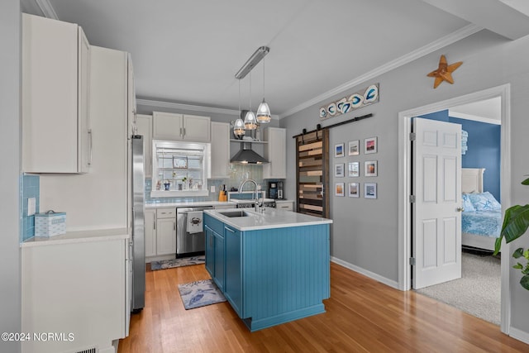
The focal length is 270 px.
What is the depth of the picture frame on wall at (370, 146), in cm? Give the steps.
Edge pixels: (370, 137), (370, 153)
Real span ≈ 21.7 cm
Span in the image = 153 - 137 = 16 px
Depth = focal length * real span / span in the image = 270 * 21.7 / 16 = 366.2 cm
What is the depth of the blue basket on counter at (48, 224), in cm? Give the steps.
Edge pixels: (34, 224), (66, 224)
Real span ≈ 22.5 cm
Span in the image = 66 - 34 = 32 px
Depth = focal length * real span / span in the image = 270 * 22.5 / 32 = 189.8 cm
